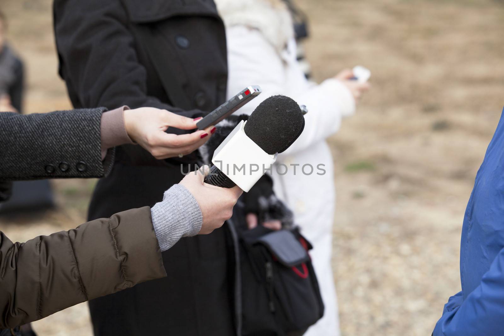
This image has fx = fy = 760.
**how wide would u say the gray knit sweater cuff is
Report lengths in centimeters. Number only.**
8.8

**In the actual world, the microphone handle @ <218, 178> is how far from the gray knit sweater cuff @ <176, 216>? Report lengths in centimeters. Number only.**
8.0

